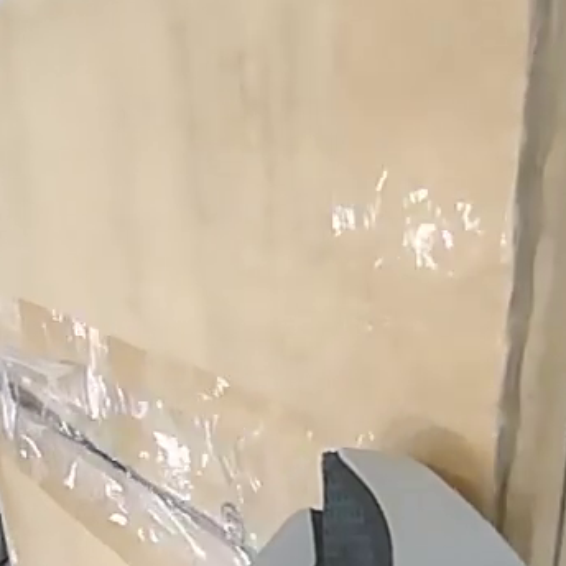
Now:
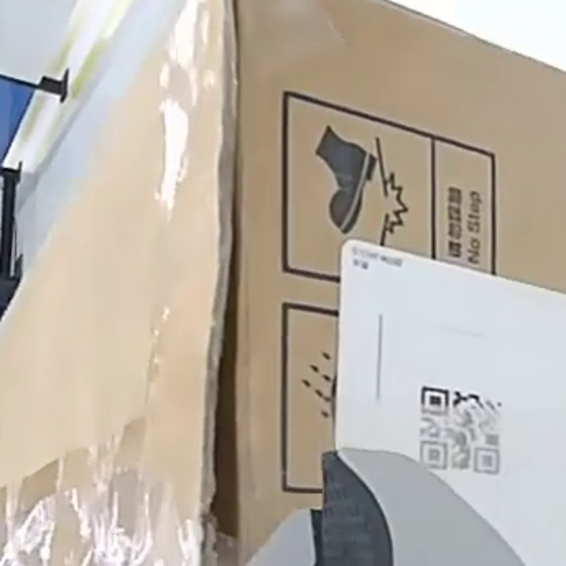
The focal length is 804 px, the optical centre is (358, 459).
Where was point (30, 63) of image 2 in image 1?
out of view
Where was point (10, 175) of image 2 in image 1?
out of view
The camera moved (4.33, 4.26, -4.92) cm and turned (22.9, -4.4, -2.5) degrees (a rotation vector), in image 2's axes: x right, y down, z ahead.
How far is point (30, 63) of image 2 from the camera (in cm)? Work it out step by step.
In image 1: out of view, so can't triangulate
Depth by eye ≈ 286.2 cm
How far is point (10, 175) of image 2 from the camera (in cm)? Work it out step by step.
In image 1: out of view, so can't triangulate
Depth by eye ≈ 340.2 cm
